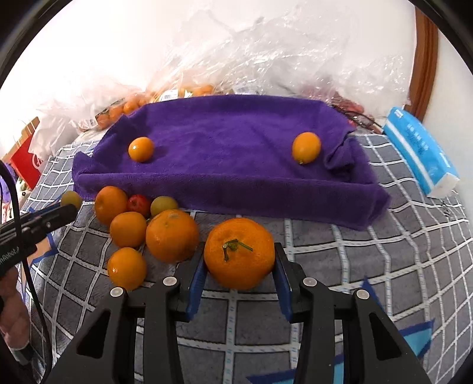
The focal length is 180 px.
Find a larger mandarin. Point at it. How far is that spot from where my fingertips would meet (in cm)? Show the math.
Where the fingertips would meet: pixel (241, 251), depth ≈ 12.9 cm
Larger mandarin: pixel (239, 254), depth ≈ 9.1 cm
Ahead = object depth - fingertip depth = 9.1 - 12.9 = -3.8 cm
Right of the fingertips ≈ -0.1 cm
Down from the fingertips ≈ -0.9 cm
Straight-line distance = √(ahead² + right² + down²) = √((-3.8)² + (-0.1)² + (-0.9)²) = 3.9 cm
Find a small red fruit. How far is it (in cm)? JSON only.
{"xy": [138, 204], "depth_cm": 14.8}
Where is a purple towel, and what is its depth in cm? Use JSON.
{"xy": [236, 133], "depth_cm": 24.1}
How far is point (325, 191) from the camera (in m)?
0.132
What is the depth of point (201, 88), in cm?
31.6
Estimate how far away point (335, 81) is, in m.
0.299
